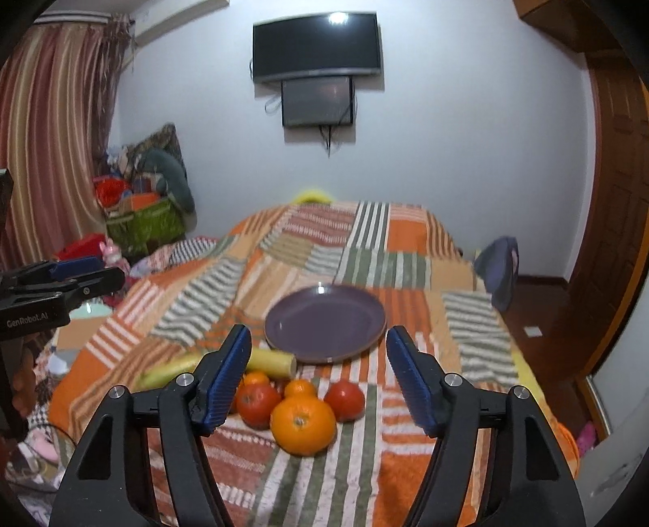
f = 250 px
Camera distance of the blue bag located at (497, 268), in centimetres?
116.6 centimetres

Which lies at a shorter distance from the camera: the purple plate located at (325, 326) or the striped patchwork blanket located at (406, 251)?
the purple plate

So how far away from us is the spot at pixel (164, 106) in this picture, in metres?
1.280 metres

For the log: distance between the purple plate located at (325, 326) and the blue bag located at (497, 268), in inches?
50.7 inches

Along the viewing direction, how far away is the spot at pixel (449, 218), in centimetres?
136.4 centimetres

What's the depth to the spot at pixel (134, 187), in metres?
1.273 metres

